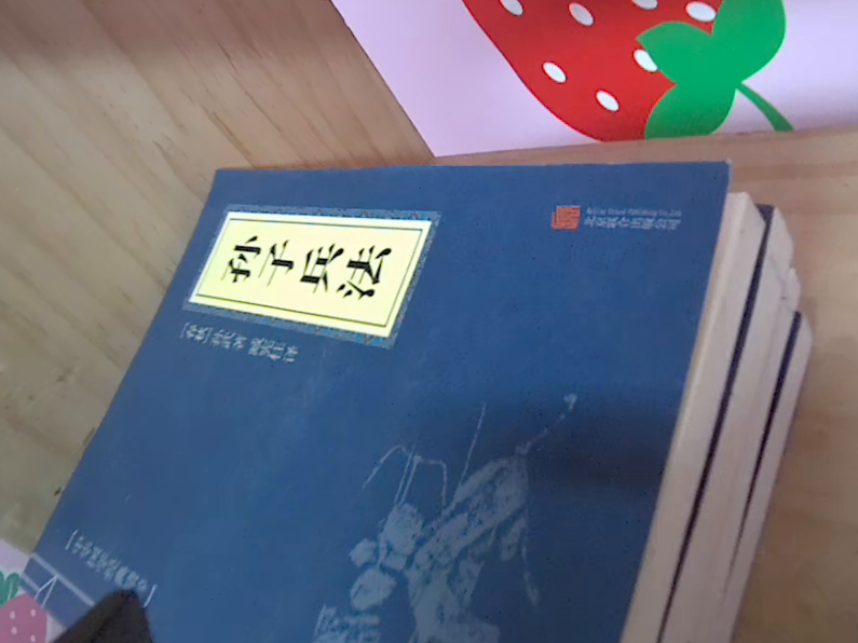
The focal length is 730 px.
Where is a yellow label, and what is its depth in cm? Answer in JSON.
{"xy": [307, 269], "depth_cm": 20.1}
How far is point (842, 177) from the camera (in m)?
0.21
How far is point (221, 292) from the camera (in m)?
0.22
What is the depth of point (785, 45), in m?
0.38
